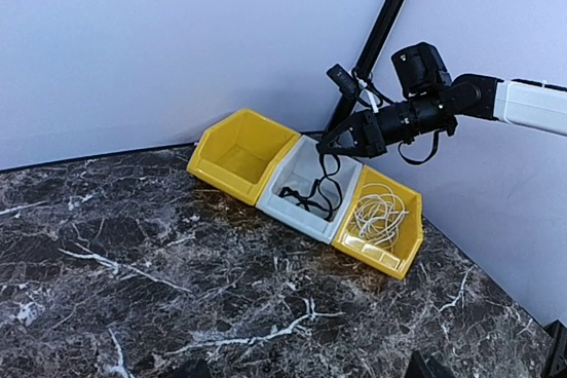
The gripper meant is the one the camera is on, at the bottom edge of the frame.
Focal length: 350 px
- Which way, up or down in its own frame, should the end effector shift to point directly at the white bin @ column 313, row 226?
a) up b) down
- b
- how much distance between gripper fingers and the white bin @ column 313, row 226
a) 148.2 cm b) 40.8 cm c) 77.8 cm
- b
